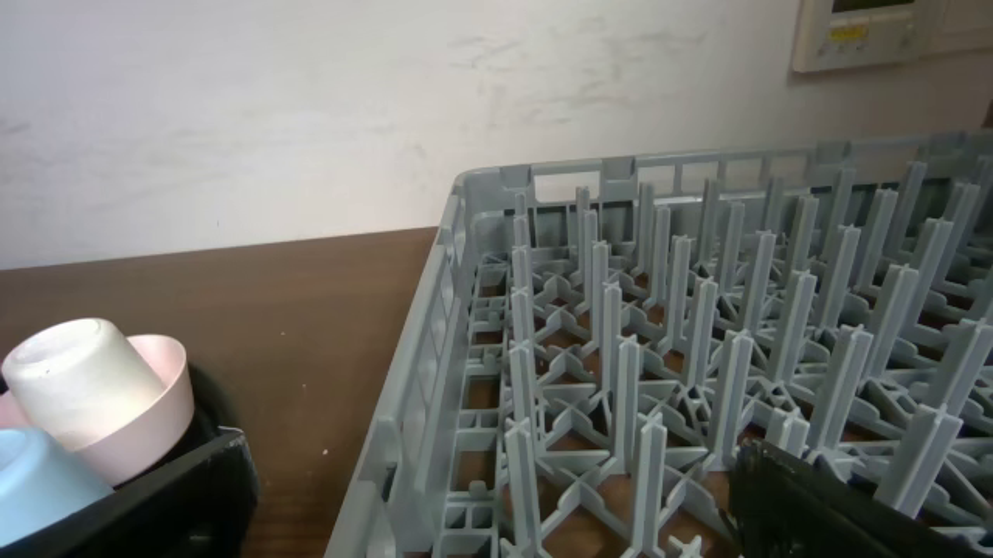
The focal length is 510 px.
Input: For alignment with the light blue cup @ (50, 485), would you move the gripper left or right?
Output: left
Input: At what distance from the camera does the light blue cup @ (50, 485) appear, in millimeters?
Output: 238 millimeters
Input: Teleop question: on the wrist feed, do I drive up or down to aim at the light blue cup @ (50, 485)?
Output: down
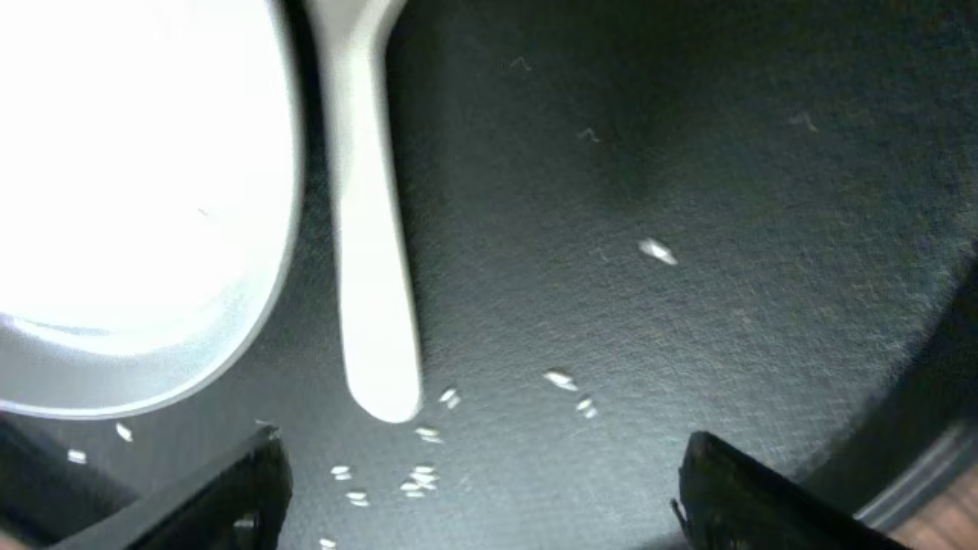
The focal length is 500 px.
Input: For alignment with the white fork @ (352, 22), would you move the gripper left or right?
Output: left
Input: At what distance from the camera does the white fork @ (352, 22) appear, in millimeters?
Output: 112 millimeters
Input: Teleop question: on the wrist feed, do I drive up or down to aim at the white fork @ (352, 22)?
Output: up
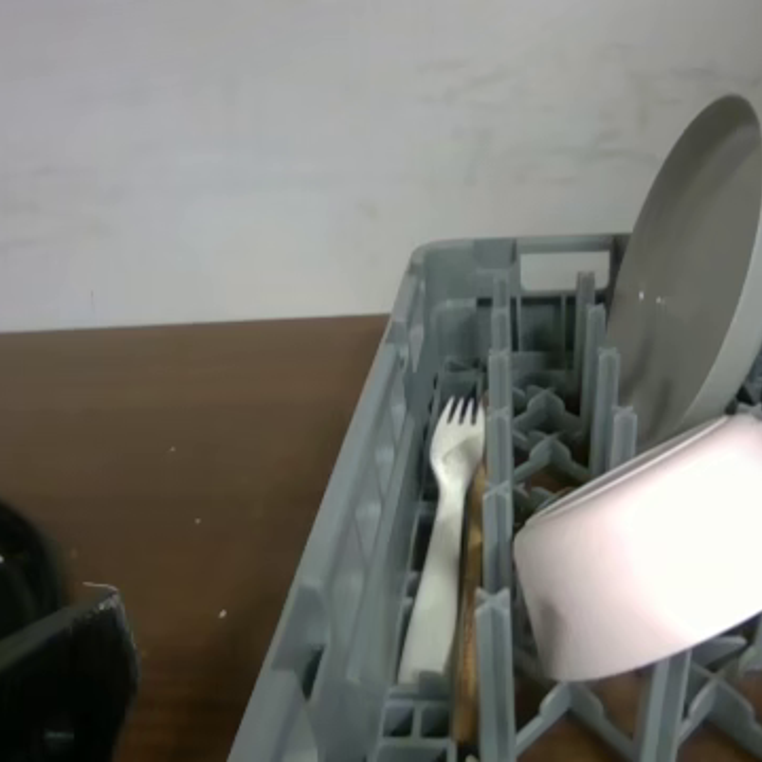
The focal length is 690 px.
Input: At what distance from the camera does the white fork @ (456, 443) appear, in millimeters?
Output: 340 millimeters
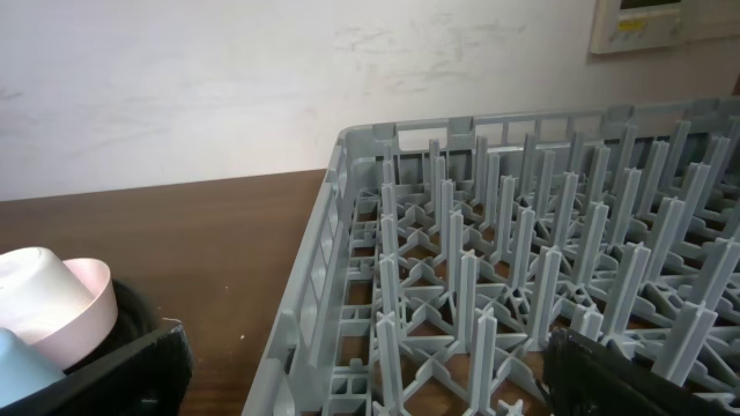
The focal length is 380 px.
Input: At what distance from the camera does the pinkish bowl @ (71, 342) appear, in millimeters?
Output: 290 millimeters
